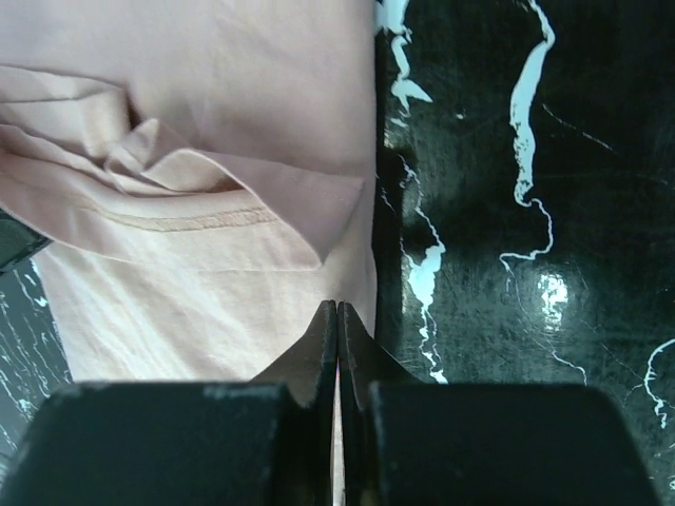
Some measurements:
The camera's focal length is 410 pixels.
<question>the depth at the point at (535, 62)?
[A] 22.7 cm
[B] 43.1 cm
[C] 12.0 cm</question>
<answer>[C] 12.0 cm</answer>
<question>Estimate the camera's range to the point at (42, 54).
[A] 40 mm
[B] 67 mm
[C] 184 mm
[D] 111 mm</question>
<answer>[C] 184 mm</answer>
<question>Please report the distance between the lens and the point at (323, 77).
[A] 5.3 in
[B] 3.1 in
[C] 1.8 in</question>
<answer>[A] 5.3 in</answer>
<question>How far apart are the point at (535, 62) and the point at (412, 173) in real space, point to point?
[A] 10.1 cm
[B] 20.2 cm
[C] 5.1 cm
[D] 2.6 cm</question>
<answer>[C] 5.1 cm</answer>
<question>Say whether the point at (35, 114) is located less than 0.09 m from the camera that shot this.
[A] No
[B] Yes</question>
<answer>[A] No</answer>
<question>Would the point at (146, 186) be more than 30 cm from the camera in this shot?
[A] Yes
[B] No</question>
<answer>[B] No</answer>
